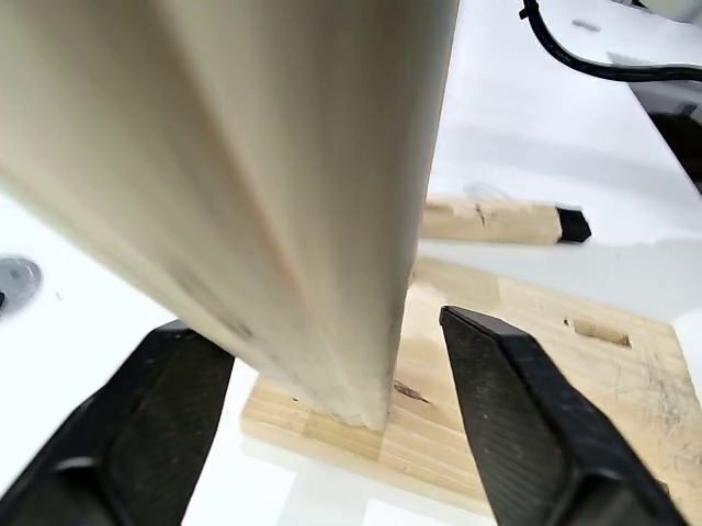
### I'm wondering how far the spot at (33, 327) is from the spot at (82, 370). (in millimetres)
50mm.

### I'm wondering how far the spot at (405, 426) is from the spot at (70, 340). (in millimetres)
208mm.

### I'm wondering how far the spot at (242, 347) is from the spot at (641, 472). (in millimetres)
71mm.

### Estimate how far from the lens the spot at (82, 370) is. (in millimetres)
196mm.

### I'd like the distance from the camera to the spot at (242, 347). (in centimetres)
7.2cm.

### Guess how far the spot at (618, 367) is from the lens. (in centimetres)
19.5cm.

